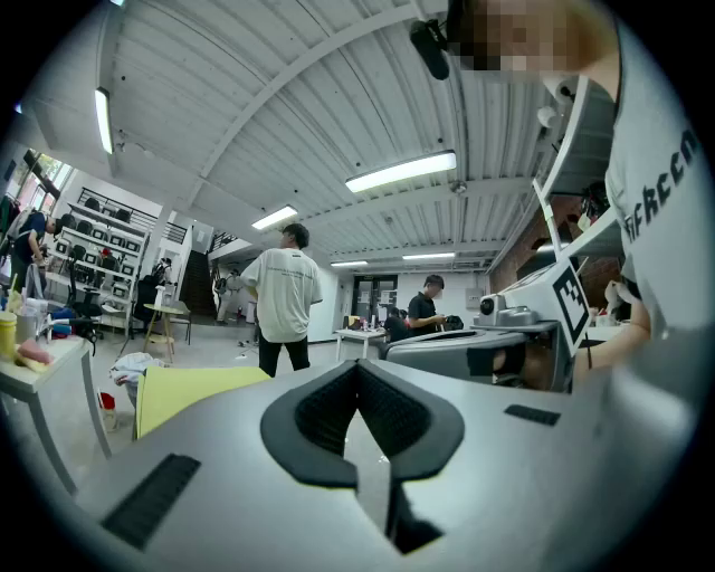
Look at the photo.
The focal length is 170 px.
depth reading for pixel 260,226 ... 279 centimeters.
pixel 325,152 distance from viewpoint ... 169 centimeters.
farther one between pixel 231,330 and pixel 322,283 ... Pixel 322,283.
estimated depth of pixel 215,353 ... 227 centimeters.
sensor-to-pixel 430,244 distance ... 375 centimeters.
pixel 231,330 distance from pixel 215,353 ... 132 centimeters.
camera-to-pixel 342,184 distance ... 223 centimeters.
point-to-point distance pixel 430,244–pixel 342,184 ... 255 centimeters.
